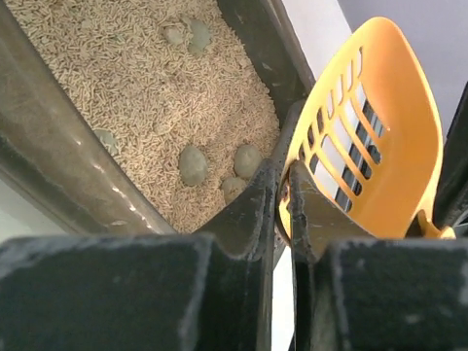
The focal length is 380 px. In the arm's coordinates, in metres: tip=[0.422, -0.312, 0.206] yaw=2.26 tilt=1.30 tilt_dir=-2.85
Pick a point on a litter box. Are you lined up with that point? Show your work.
Litter box: at (35, 140)
Spot straight below the gripper: (132, 179)
Offset right in the picture ~ -0.046 m
Offset up in the picture ~ 0.017 m
Picture right, in the arm's axes = (cos(yaw), sin(yaw)) = (cos(2.26), sin(2.26)) = (-0.636, 0.772)
Picture up, in the arm's axes = (-sin(yaw), cos(yaw)) = (-0.772, -0.636)
Move = offset right * picture right + offset up * picture up = -0.046 * (-0.636, 0.772) + 0.017 * (-0.772, -0.636) = (0.016, -0.046) m
Target = tip + move = (0.422, -0.312) + (0.016, -0.046) = (0.438, -0.358) m
Length of the move = sqrt(0.016**2 + (-0.046)**2) = 0.049 m
Lined up (within 0.02 m)? 0.049 >= 0.02, so no
